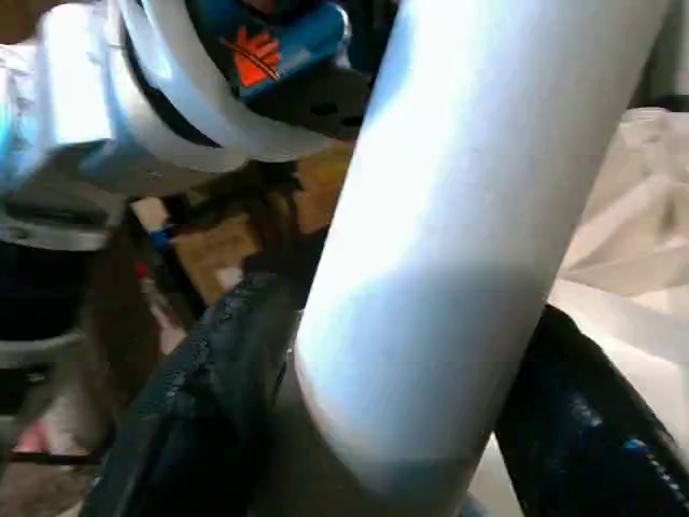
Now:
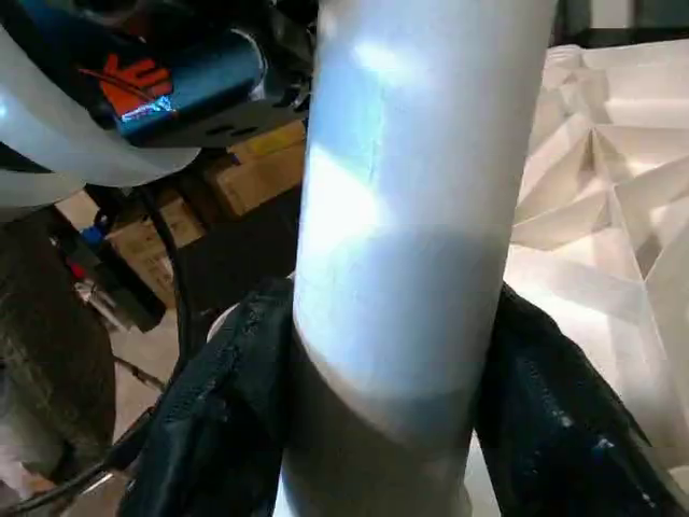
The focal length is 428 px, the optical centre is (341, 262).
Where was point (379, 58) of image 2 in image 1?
moved
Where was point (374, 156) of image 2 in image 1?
moved
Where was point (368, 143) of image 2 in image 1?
moved
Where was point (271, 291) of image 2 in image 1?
on the gripper
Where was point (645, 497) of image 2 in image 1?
on the gripper
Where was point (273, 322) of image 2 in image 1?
on the gripper
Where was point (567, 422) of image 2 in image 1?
on the gripper
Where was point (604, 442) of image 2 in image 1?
on the gripper
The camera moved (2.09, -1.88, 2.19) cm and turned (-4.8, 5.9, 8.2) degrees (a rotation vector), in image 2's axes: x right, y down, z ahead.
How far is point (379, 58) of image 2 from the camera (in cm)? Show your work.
Match in image 1: it moved, so can't triangulate
Depth ≈ 6.7 cm
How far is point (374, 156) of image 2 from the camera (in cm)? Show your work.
Match in image 1: it moved, so can't triangulate
Depth ≈ 7.0 cm
